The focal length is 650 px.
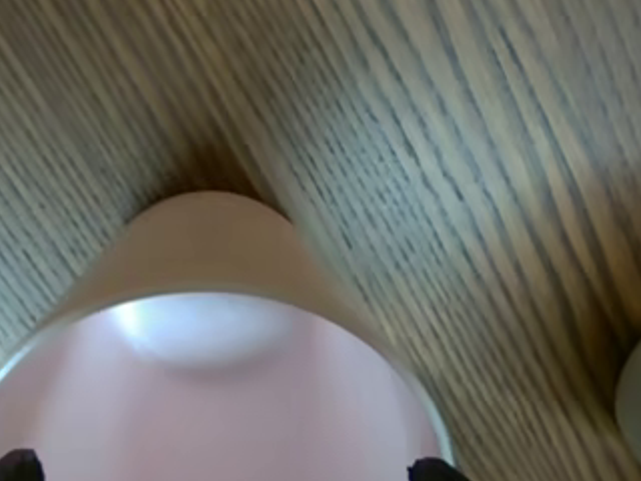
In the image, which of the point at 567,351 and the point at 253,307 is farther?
the point at 567,351

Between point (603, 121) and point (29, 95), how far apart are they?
0.465 feet

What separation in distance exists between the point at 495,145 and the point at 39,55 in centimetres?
11.4

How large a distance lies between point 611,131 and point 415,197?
0.051 m

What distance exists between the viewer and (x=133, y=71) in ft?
0.496

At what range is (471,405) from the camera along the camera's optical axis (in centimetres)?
19.7

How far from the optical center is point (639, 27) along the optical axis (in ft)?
0.544

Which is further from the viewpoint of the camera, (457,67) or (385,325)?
(385,325)

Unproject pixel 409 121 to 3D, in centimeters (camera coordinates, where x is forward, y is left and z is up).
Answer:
(16.6, -2.1, 2.9)

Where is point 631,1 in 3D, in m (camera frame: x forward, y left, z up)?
(0.164, -0.072, 0.056)

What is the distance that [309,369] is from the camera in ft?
0.565

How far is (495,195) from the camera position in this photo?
0.576 feet

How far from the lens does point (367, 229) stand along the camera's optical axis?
0.570 feet

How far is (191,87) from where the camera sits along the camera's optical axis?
0.155 meters

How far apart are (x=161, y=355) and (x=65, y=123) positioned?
0.066m

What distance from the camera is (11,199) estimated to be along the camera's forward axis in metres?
0.157

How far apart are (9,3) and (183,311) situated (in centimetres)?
8.6

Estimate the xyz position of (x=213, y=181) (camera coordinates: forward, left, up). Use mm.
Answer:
(163, 27, 15)

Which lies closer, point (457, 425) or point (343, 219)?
point (343, 219)

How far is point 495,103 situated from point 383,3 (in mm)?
37

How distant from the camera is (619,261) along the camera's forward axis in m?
0.187
